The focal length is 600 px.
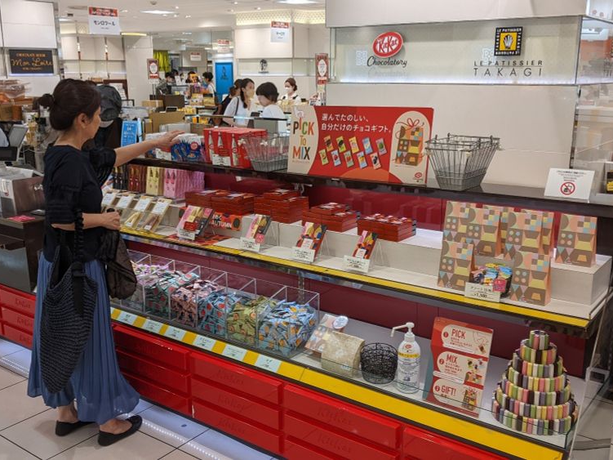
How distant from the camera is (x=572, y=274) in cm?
228

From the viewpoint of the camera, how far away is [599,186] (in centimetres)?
351

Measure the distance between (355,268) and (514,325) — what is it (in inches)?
30.4

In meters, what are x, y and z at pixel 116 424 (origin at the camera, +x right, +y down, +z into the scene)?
(-1.05, 1.08, 3.34)

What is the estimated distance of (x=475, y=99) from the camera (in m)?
4.27

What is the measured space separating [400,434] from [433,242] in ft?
2.84

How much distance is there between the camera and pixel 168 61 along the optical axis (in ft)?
102

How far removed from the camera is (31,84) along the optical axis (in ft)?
31.3

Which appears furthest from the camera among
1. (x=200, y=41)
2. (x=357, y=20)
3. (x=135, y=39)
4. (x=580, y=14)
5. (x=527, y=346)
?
(x=200, y=41)

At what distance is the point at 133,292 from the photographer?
3.29 meters

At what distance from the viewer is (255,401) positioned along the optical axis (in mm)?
2956

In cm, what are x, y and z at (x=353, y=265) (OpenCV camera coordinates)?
(22, 16, 275)

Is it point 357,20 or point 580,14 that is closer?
point 580,14

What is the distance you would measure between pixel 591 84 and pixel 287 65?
1415 centimetres

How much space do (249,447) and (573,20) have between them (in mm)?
3411

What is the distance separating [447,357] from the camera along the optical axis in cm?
241

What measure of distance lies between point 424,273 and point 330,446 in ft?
2.90

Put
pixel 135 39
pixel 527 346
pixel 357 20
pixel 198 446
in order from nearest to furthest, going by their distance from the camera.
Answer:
pixel 527 346 → pixel 198 446 → pixel 357 20 → pixel 135 39

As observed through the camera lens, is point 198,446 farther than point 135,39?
No

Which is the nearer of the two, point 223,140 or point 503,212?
point 503,212

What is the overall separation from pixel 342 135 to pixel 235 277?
3.64 feet

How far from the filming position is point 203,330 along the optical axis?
327 cm

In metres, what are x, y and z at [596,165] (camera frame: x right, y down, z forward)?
(2.07, -0.46, 4.27)
